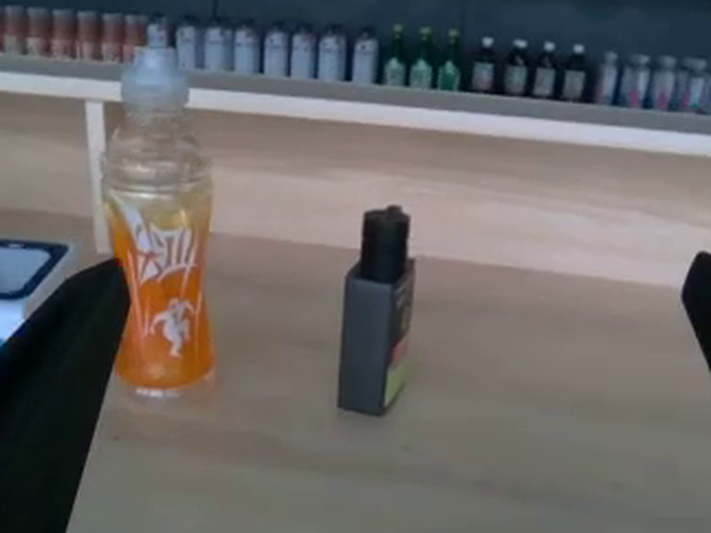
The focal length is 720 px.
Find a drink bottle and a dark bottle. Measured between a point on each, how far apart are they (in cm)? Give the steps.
Drink bottle: pixel (157, 245), depth ≈ 43.9 cm
Dark bottle: pixel (377, 322), depth ≈ 47.4 cm
Difference across the image ≈ 14.4 cm
Depth difference = 47.4 − 43.9 = 3.5 cm
Total distance = √(difference across the image² + depth difference²) = √(14.4² + 3.5²) = 14.8 cm
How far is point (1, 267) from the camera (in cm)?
55.5
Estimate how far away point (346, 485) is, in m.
0.471
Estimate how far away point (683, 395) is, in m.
0.580
